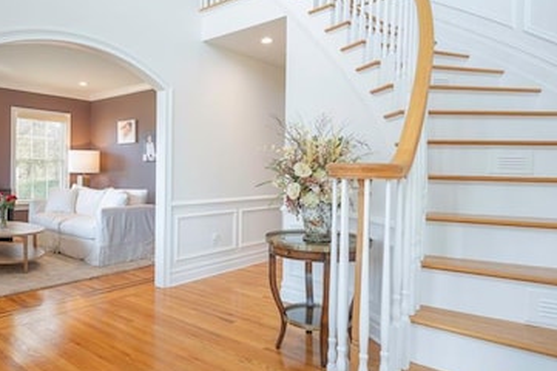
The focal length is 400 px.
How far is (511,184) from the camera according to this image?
2.26m

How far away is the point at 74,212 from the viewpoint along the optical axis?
539cm

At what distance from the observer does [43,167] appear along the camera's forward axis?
683cm

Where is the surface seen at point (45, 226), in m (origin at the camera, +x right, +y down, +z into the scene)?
(-3.15, 0.55, 4.96)

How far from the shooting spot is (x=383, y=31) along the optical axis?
2785mm

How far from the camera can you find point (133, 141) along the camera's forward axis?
21.8 ft

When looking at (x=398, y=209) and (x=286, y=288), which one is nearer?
(x=398, y=209)

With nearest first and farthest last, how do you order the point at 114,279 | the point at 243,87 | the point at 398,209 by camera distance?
1. the point at 398,209
2. the point at 114,279
3. the point at 243,87

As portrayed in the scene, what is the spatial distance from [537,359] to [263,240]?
3652mm

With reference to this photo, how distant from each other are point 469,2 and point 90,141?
646cm

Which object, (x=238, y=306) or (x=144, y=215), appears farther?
(x=144, y=215)

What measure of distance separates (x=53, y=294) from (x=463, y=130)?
3473 mm

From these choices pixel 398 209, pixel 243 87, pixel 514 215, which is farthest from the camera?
pixel 243 87

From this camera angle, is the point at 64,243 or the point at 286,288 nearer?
the point at 286,288

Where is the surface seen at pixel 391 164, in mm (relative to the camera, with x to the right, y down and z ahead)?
(367, -74, 1460)

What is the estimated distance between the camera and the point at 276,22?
11.9 feet

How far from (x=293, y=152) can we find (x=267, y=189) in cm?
256

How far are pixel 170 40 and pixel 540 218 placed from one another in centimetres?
321

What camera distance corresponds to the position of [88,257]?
4.49 metres

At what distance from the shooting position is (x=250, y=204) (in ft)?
15.8

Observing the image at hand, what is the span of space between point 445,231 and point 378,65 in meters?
1.28

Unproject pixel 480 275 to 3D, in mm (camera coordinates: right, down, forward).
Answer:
(778, 356, 1771)

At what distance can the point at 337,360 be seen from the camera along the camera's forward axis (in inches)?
61.5
